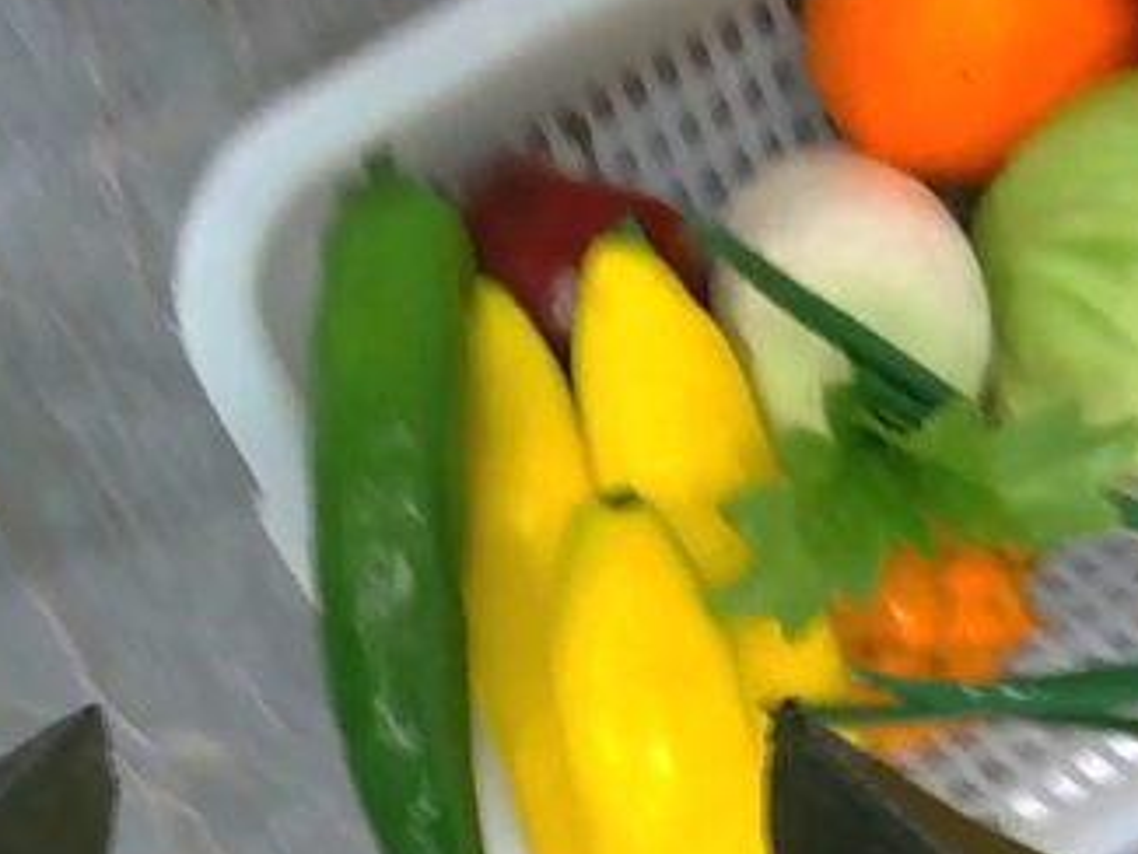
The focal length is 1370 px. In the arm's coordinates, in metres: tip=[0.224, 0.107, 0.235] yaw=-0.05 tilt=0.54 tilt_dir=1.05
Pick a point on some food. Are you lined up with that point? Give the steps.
Food: pixel (400, 264)
Where the gripper would land: (271, 442)
Gap right in the picture ≈ 0.027 m
Gap up in the picture ≈ 0.031 m
Picture right, in the arm's axes = (cos(yaw), sin(yaw)) = (cos(-0.05), sin(-0.05)) = (0.999, -0.050)
Picture up, in the arm's axes = (-sin(yaw), cos(yaw)) = (0.050, 0.999)
Move = gap right × picture right + gap up × picture up = 0.027 × (0.999, -0.050) + 0.031 × (0.050, 0.999) = (0.029, 0.030) m
New position = tip + move = (0.224, 0.107) + (0.029, 0.030) = (0.253, 0.137) m
Length of the move = √(0.029² + 0.030²) = 0.042 m
Lined up (within 0.02 m)? 0.042 ≥ 0.02, so no
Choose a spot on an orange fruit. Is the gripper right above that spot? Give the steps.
Orange fruit: pixel (975, 1)
Where the gripper would land: (271, 442)
Gap right in the picture ≈ 0.160 m
Gap up in the picture ≈ 0.076 m
Picture right, in the arm's axes = (cos(yaw), sin(yaw)) = (cos(-0.05), sin(-0.05)) = (0.999, -0.050)
Picture up, in the arm's axes = (-sin(yaw), cos(yaw)) = (0.050, 0.999)
Move = gap right × picture right + gap up × picture up = 0.160 × (0.999, -0.050) + 0.076 × (0.050, 0.999) = (0.164, 0.068) m
New position = tip + move = (0.224, 0.107) + (0.164, 0.068) = (0.388, 0.175) m
Length of the move = √(0.164² + 0.068²) = 0.178 m
Lined up (within 0.02 m)? 0.178 ≥ 0.02, so no
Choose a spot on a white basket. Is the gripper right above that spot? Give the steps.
White basket: pixel (688, 96)
Where the gripper would land: (271, 442)
Gap right in the picture ≈ 0.124 m
Gap up in the picture ≈ 0.053 m
Picture right, in the arm's axes = (cos(yaw), sin(yaw)) = (cos(-0.05), sin(-0.05)) = (0.999, -0.050)
Picture up, in the arm's axes = (-sin(yaw), cos(yaw)) = (0.050, 0.999)
Move = gap right × picture right + gap up × picture up = 0.124 × (0.999, -0.050) + 0.053 × (0.050, 0.999) = (0.127, 0.047) m
New position = tip + move = (0.224, 0.107) + (0.127, 0.047) = (0.351, 0.154) m
Length of the move = √(0.127² + 0.047²) = 0.135 m
Lined up (within 0.02 m)? 0.135 ≥ 0.02, so no
